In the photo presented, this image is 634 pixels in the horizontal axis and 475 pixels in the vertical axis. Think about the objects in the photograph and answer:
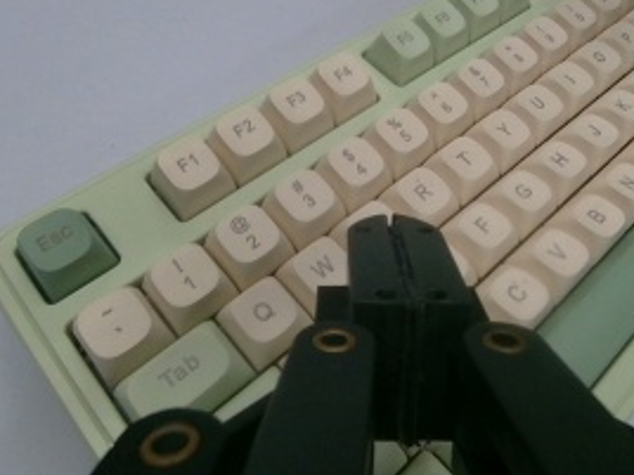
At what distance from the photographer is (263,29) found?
0.762 feet

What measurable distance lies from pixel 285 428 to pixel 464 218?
0.335 feet

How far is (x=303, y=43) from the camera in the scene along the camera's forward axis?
22.7 cm

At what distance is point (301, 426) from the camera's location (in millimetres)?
54

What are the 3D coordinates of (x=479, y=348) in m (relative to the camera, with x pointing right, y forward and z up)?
(0.021, 0.065, -0.014)

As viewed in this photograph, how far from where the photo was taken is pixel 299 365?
0.210ft

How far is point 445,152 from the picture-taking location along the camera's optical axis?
154mm

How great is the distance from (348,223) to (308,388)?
0.084 m

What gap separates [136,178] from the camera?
5.82 inches

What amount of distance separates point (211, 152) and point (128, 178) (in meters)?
0.026

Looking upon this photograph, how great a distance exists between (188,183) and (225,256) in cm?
2.4

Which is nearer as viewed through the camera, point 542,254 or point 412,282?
point 412,282

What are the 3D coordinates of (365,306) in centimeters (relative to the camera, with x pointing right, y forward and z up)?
(0.7, 7.3, -1.0)

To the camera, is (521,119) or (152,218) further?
(521,119)

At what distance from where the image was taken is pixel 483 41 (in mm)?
186

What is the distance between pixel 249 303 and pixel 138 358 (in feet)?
0.091

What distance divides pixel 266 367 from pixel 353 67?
9.7 cm

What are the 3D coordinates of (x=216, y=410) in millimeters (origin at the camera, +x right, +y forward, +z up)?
(-23, 119, -40)

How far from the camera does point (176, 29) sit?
23.1 centimetres

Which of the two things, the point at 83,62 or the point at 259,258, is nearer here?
the point at 259,258

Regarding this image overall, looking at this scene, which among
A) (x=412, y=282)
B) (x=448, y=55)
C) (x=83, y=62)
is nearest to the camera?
(x=412, y=282)

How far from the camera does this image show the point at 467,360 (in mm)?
65

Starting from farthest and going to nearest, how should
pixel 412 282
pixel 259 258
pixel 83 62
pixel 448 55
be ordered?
pixel 83 62, pixel 448 55, pixel 259 258, pixel 412 282
